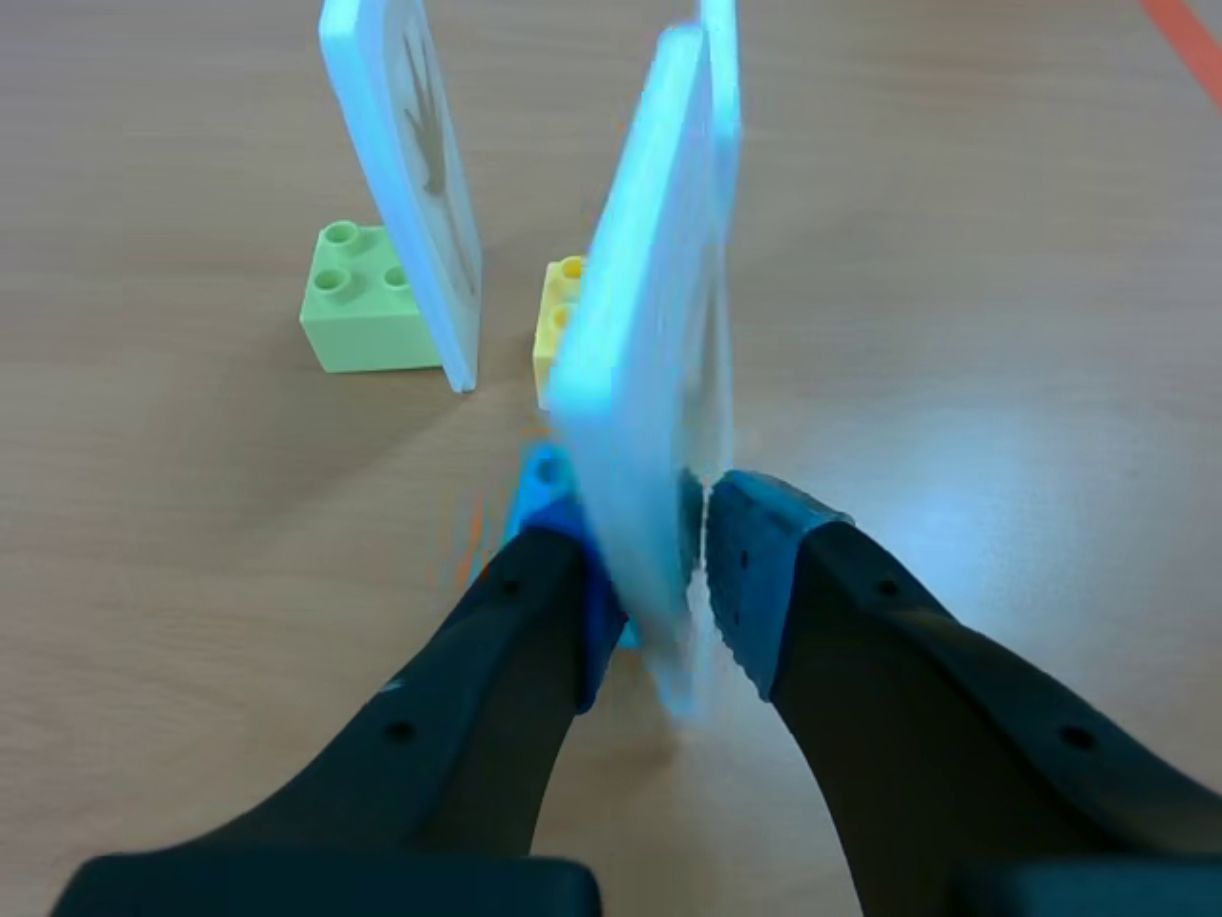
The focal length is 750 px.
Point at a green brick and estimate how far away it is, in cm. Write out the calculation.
Pixel: (361, 297)
Edges: (325, 229), (381, 369)
Span in pixels = sqrt((381 - 325)^2 + (369 - 229)^2) = 151 px
Real span ≈ 3.5 cm
Distance from the camera = focal length * real span / span in pixels = 750 * 3.5 / 151 = 17.4 cm
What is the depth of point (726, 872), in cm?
12.9
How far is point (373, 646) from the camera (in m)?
0.15
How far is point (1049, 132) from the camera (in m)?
0.25
